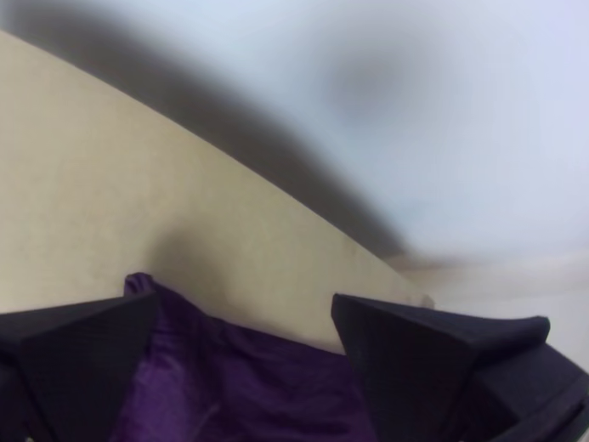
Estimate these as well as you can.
1. What's the z-distance of the shirt at (239, 378) from the camera (cm)?
Its depth is about 22.7 centimeters.
2. I need the actual distance from the point at (330, 320) to the shirt at (239, 378), not the on-screen one. Answer in cm.
Somewhere around 16.5 centimeters.
3. Distance, the point at (36, 288) to the point at (87, 51) (cm)?
About 37.5 centimeters.
4. Give the 3D distance separating the point at (328, 176) and the point at (360, 64). Answer in cm.
Best guess: 28.2 centimeters.
5. Tell me which of the point at (360, 64) and the point at (36, 288) sits nearer to the lens.
It looks like the point at (36, 288) is nearer.
